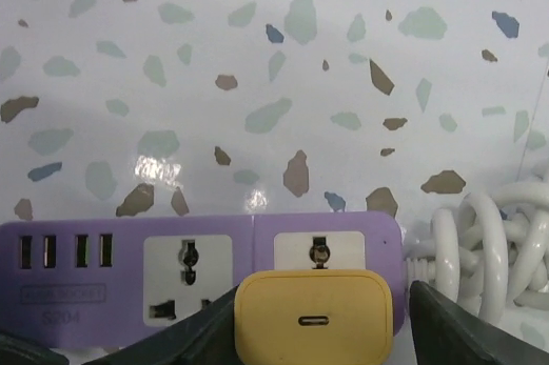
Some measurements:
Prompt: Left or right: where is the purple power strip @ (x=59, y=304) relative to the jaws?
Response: Left

